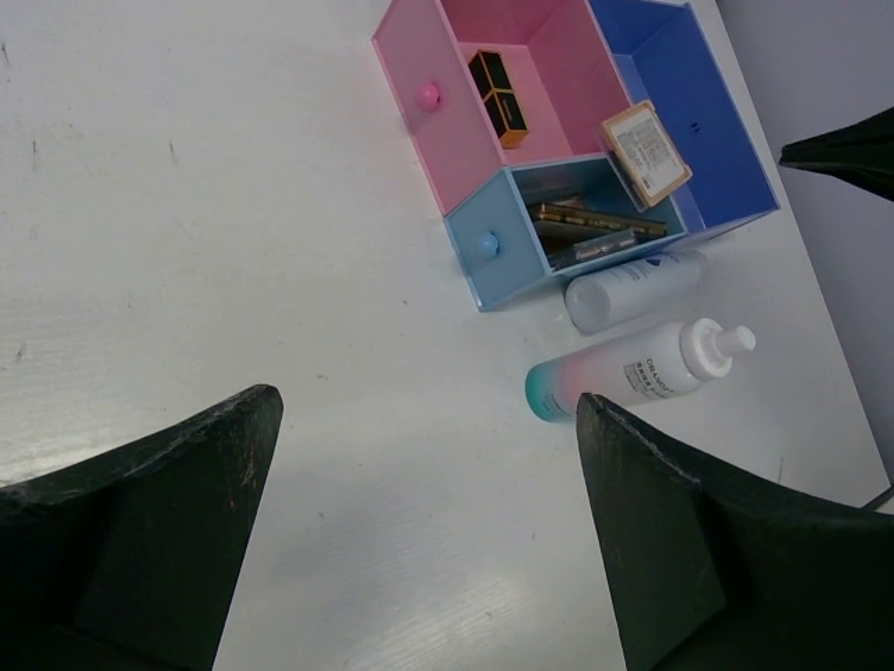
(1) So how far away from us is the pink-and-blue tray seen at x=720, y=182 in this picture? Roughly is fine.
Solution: 56 centimeters
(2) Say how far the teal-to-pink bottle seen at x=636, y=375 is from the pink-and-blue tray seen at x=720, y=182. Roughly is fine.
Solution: 34 centimeters
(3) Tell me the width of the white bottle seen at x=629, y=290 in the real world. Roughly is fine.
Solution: 4 centimeters
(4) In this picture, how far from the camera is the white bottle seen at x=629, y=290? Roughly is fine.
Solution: 42 centimeters
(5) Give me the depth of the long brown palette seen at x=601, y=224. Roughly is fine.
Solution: 39 centimeters
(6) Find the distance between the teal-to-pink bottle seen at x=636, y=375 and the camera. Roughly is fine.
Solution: 32 centimeters
